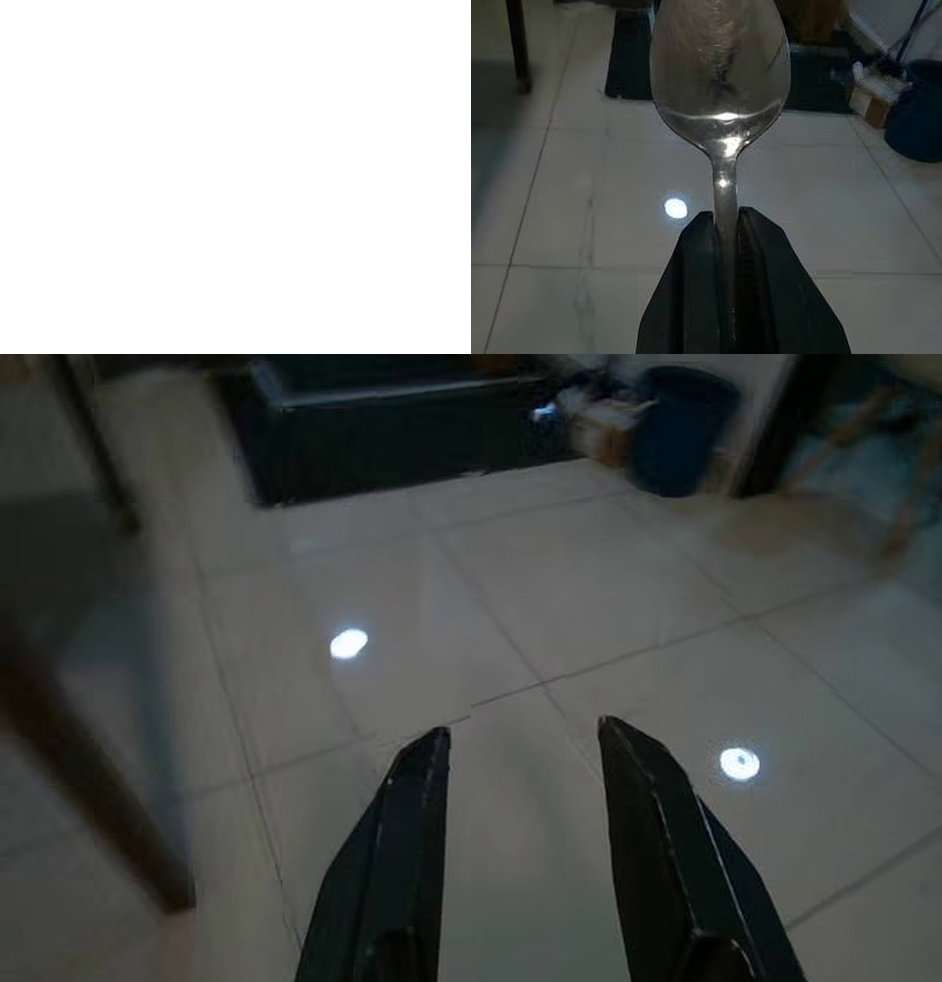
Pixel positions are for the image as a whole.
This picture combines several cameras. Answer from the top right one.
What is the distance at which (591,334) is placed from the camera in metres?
0.907

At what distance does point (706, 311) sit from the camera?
0.075 metres

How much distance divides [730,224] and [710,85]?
0.143 ft

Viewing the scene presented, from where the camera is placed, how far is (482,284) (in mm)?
949

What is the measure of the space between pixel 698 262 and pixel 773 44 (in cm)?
6.7

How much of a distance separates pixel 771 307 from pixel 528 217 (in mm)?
1130

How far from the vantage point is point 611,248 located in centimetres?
107.8

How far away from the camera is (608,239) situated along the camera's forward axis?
1.096m

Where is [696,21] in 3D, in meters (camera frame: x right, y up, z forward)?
(-0.003, 0.042, 0.122)

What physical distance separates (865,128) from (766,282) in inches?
67.06

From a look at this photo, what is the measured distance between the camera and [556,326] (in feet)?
2.978

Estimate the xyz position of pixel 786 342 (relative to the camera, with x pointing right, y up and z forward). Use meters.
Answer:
(0.012, -0.025, 0.070)

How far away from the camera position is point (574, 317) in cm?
92.8

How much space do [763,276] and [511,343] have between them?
931 millimetres

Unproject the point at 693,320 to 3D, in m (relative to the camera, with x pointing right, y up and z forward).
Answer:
(-0.002, -0.023, 0.074)

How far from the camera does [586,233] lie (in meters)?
1.098

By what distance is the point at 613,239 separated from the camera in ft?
3.606

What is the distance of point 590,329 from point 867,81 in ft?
4.379
